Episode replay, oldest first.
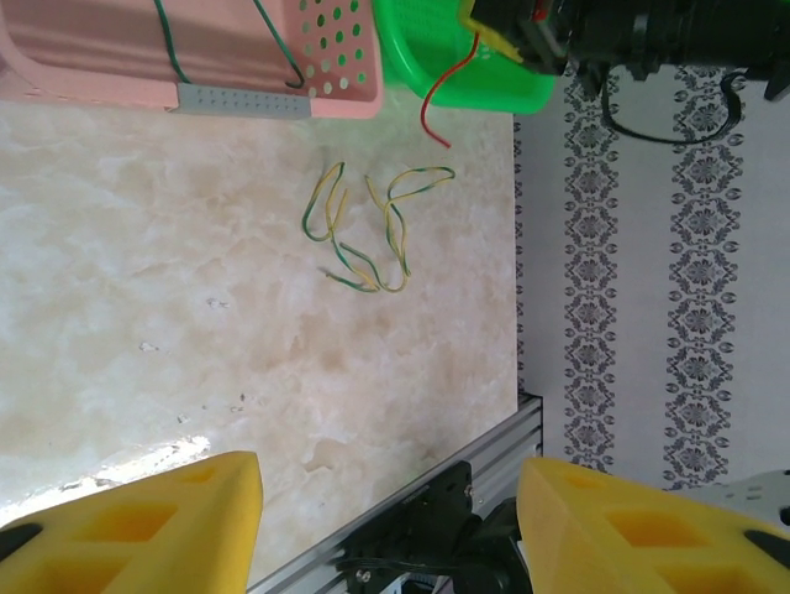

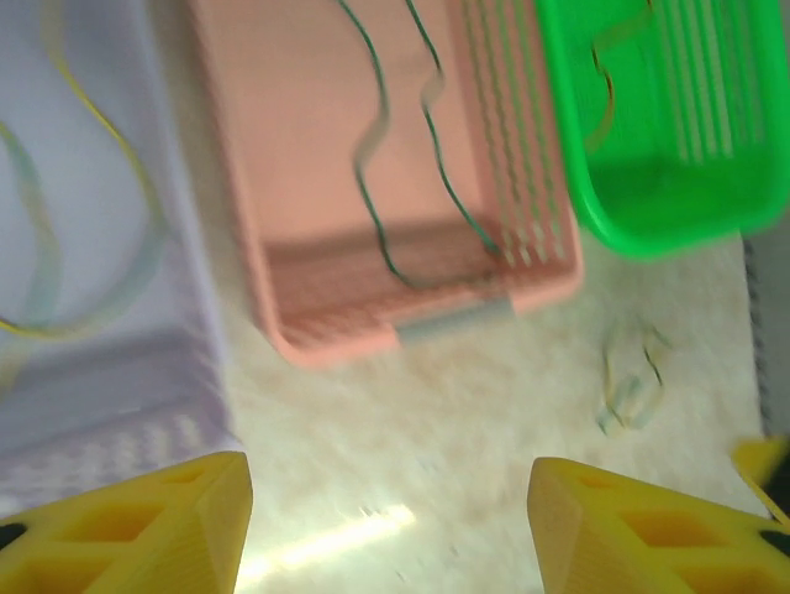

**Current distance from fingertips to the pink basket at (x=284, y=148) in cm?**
26.4 centimeters

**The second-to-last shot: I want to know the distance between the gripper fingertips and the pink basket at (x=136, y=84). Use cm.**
19.9 centimeters

